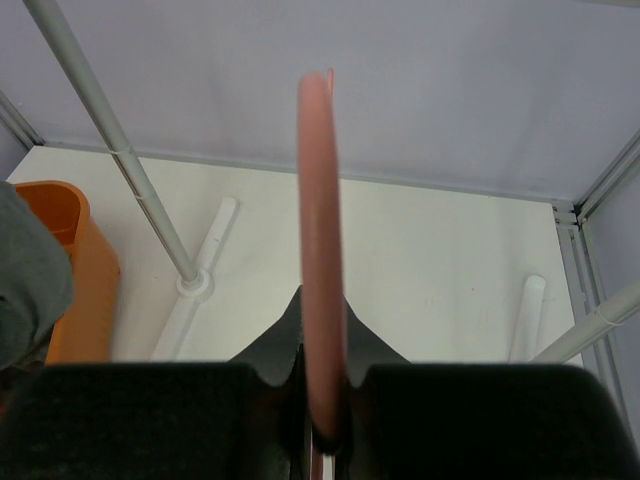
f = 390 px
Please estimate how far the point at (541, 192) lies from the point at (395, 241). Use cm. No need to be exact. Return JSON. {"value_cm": 32}
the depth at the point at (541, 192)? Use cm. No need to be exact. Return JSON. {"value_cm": 77}
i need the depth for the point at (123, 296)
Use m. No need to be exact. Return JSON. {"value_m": 0.65}
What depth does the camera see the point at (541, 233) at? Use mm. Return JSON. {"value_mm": 718}
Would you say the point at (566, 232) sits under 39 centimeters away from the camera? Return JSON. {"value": false}
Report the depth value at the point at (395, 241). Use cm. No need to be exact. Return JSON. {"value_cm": 71}
